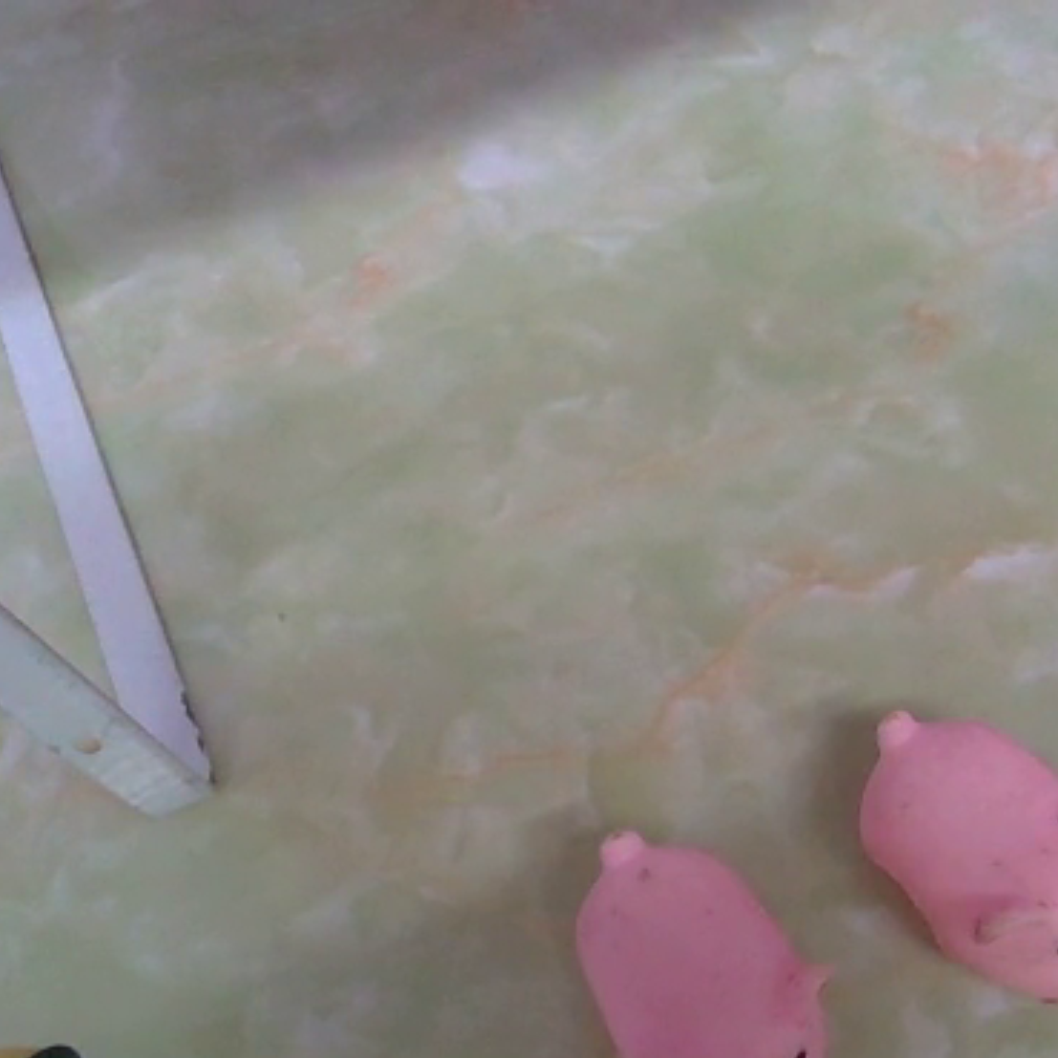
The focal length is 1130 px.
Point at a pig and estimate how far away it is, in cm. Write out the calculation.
Pixel: (996, 847)
Edges: (948, 952), (1040, 761)
Apparent size = sqrt((1040 - 948)^2 + (952 - 761)^2) = 212 px
Physical size: about 3.3 cm
Depth = focal length * physical size / apparent size = 1130 * 3.3 / 212 = 17.6 cm
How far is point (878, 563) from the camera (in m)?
0.21
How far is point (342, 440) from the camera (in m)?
0.23
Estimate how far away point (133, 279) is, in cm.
25.4
